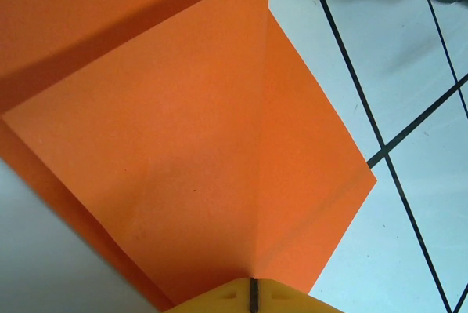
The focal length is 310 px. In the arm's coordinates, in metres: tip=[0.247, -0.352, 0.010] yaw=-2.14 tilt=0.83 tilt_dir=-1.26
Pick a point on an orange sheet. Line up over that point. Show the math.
Orange sheet: at (196, 144)
Where the gripper would land: (249, 293)
Error right in the picture: about -0.020 m
Error up in the picture: about 0.044 m
Picture right, in the arm's axes = (cos(yaw), sin(yaw)) = (cos(-2.14), sin(-2.14)) = (-0.539, -0.842)
Picture up, in the arm's axes = (-sin(yaw), cos(yaw)) = (0.842, -0.539)
Move = error right * picture right + error up * picture up = -0.020 * (-0.539, -0.842) + 0.044 * (0.842, -0.539) = (0.048, -0.007) m
Target = tip + move = (0.247, -0.352) + (0.048, -0.007) = (0.295, -0.359) m
Length of the move = sqrt(0.048^2 + (-0.007)^2) = 0.049 m
Already lined up (within 0.02 m)? 0.049 >= 0.02, so no
